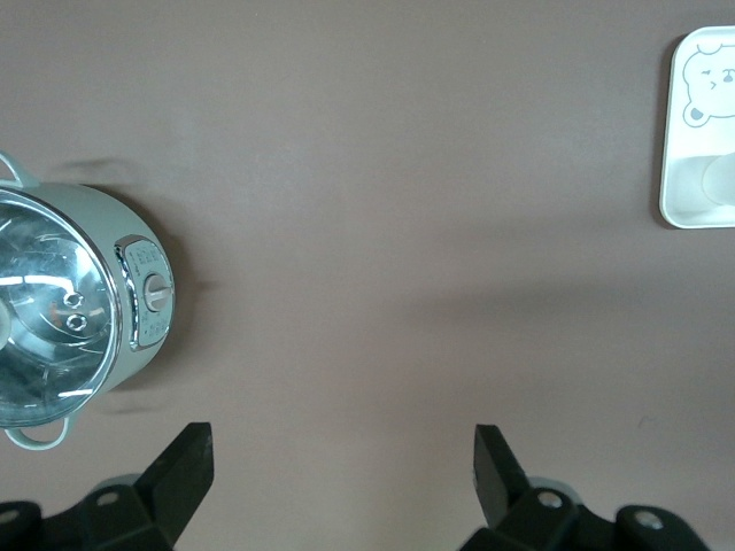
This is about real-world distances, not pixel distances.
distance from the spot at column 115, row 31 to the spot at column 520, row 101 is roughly 475 millimetres
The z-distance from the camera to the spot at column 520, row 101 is 515 millimetres.
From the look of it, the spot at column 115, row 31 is 507 millimetres from the camera.
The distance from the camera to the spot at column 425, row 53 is 507 millimetres.
